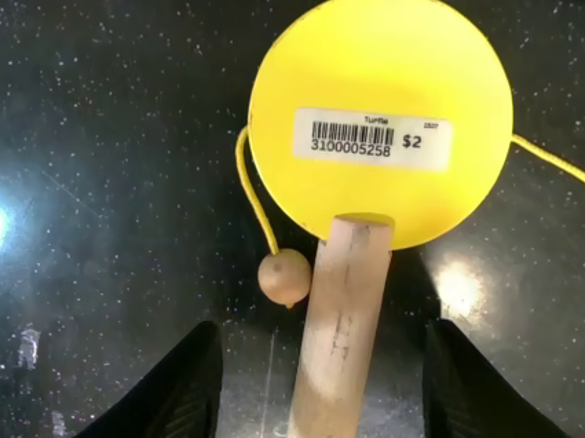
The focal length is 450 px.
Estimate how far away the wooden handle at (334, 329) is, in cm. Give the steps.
Actual size ~ 1.4 cm
Edges: (304, 325), (374, 336)
Size in pixels = sqrt((374 - 304)**2 + (336 - 325)**2) = 71 px
Depth = focal length * actual size / size in pixels = 450 * 1.4 / 71 = 8.9 cm
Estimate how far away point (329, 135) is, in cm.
8.4
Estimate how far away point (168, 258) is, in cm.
10.4
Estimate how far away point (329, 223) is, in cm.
8.6
